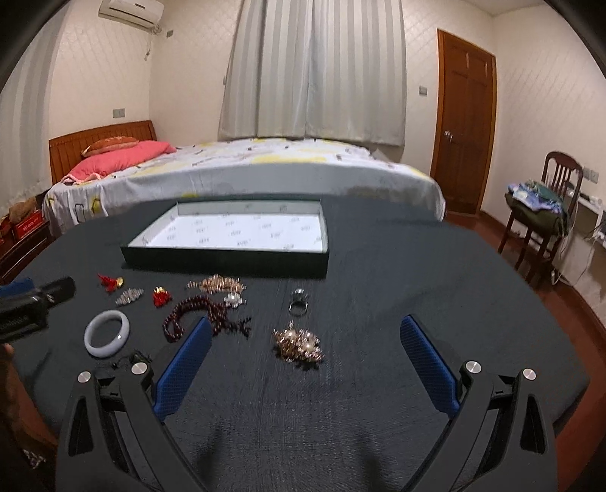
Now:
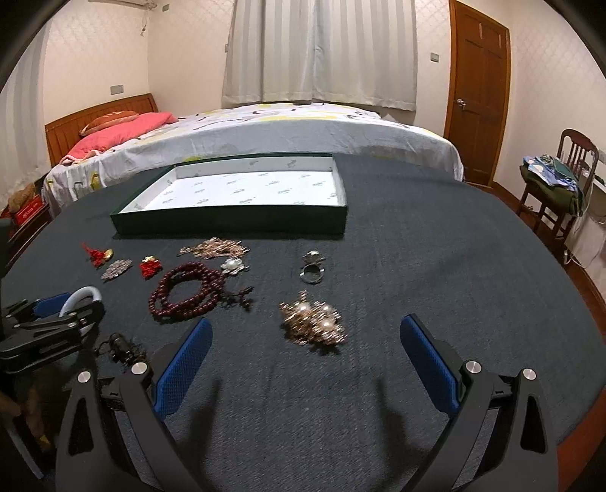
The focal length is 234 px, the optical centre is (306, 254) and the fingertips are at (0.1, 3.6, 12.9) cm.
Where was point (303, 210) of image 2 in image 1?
[292, 255]
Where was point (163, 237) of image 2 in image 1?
[170, 270]
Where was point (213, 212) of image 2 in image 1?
[215, 254]
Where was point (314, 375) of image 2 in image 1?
[298, 385]
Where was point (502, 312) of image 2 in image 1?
[468, 335]
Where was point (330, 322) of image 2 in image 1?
[311, 344]
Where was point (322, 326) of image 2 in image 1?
[305, 348]
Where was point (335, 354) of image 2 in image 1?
[315, 369]
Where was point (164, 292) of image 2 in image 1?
[176, 319]
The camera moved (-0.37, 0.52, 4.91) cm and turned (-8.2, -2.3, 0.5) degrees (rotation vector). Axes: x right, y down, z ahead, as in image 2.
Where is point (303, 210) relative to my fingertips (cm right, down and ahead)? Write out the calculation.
Match in image 1: (292, 255)
Lens distortion: too large to triangulate
Depth by eye ≈ 23.6 cm
Right of the camera = (x - centre x) × depth / focal length = (303 - 306) × 23.6 / 234 = -0.3 cm
Down from the camera = (y - centre y) × depth / focal length = (210 - 254) × 23.6 / 234 = -4.4 cm
From the fingertips = (right, down, depth) - fingertips = (-0.3, -4.4, 23.6) - (0.1, 3.6, 12.9) = (-0.4, -8.0, 10.7) cm
Would closing now pinch that exact spot? no
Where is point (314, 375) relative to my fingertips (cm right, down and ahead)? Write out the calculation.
Match in image 1: (298, 385)
Lens distortion: too large to triangulate
Depth by eye ≈ 13.5 cm
Right of the camera ≈ 0.5 cm
Down from the camera ≈ 7.7 cm
From the fingertips = (right, down, depth) - fingertips = (0.5, 7.7, 13.5) - (0.1, 3.6, 12.9) = (0.4, 4.1, 0.6) cm
Would closing now pinch that exact spot? no
